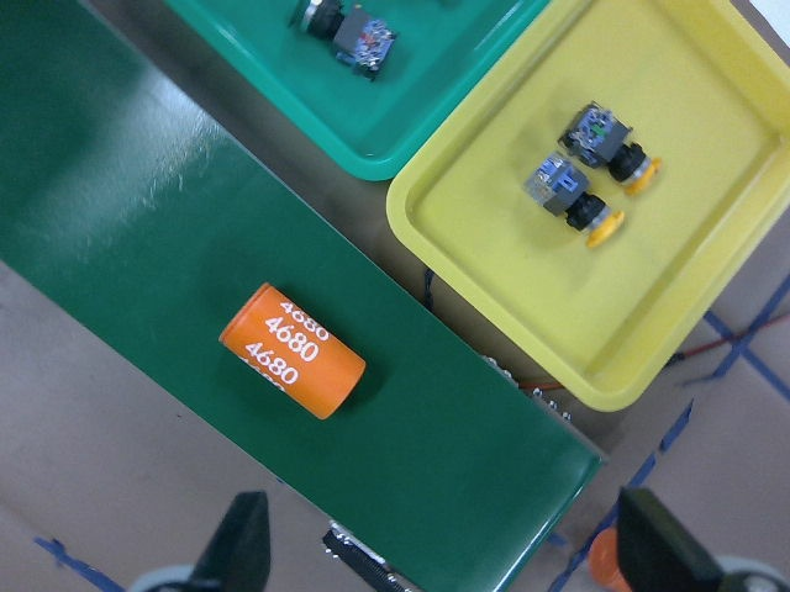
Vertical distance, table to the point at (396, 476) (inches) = 2.8
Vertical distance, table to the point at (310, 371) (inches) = 3.9
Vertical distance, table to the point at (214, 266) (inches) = 2.8
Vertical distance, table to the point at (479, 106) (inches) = 1.3
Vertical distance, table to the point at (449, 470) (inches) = 2.8
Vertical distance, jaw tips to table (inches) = 11.7
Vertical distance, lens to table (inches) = 17.8
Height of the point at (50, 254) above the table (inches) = 2.9
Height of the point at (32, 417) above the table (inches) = 0.0
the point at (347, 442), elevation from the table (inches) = 2.8
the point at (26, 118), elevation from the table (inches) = 2.9
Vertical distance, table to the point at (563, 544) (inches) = 0.0
